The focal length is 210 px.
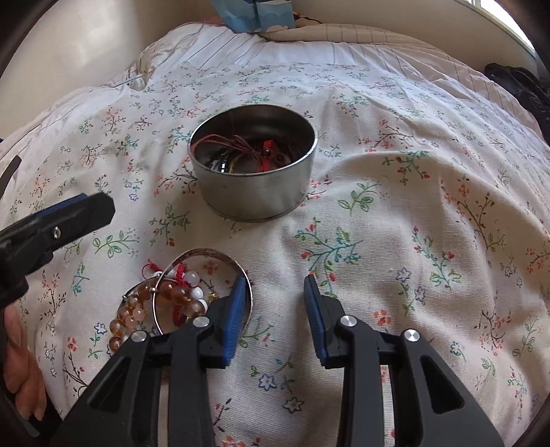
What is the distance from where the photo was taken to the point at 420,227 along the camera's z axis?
13.2 centimetres

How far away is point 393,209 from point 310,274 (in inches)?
3.24

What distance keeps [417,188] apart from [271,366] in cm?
16.4

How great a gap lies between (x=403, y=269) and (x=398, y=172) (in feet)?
0.28

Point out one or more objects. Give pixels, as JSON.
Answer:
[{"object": "thin silver bangle", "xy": [203, 292]}]

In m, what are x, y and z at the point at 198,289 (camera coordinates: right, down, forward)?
(-0.050, 0.038, 0.126)

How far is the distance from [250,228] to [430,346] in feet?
0.45

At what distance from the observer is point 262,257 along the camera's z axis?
13.9 centimetres

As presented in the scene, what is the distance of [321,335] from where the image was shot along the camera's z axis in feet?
0.24

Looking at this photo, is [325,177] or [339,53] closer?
[325,177]

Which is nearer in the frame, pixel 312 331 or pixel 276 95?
pixel 312 331

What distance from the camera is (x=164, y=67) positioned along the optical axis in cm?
40.3

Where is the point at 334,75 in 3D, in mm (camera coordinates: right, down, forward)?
(113, -302, 320)

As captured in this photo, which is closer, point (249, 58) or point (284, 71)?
point (284, 71)

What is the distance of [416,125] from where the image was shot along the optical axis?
170 millimetres

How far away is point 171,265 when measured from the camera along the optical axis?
0.446 feet

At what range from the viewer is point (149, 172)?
0.20 meters

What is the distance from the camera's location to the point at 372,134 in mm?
189
